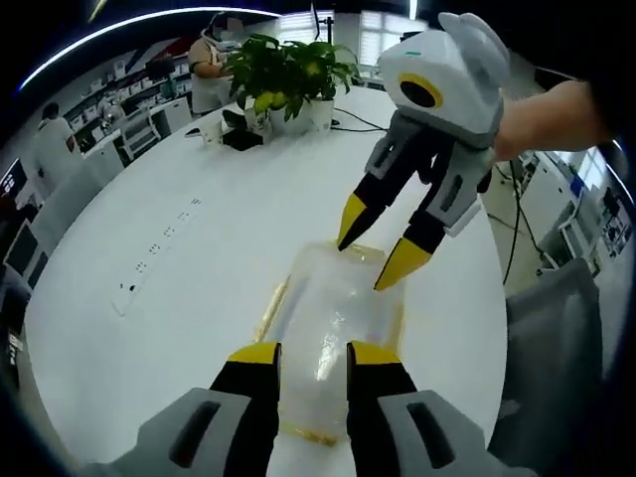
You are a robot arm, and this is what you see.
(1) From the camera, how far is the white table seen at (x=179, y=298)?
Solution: Around 24.0 cm.
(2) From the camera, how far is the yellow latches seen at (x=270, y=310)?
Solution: Around 23.9 cm.
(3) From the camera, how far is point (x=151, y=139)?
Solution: Around 183.4 cm.
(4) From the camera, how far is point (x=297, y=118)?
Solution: Around 50.5 cm.
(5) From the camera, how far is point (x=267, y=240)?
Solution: Around 30.5 cm.
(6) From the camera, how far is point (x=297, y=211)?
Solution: Around 34.4 cm.
